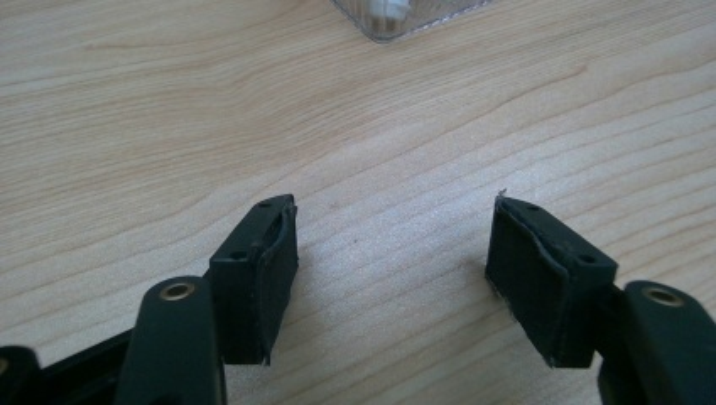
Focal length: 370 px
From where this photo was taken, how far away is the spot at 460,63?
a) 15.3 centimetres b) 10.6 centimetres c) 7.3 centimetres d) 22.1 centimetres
a) 15.3 centimetres
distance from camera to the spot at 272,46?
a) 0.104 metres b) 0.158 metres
b) 0.158 metres
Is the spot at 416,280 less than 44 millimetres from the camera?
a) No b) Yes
a) No
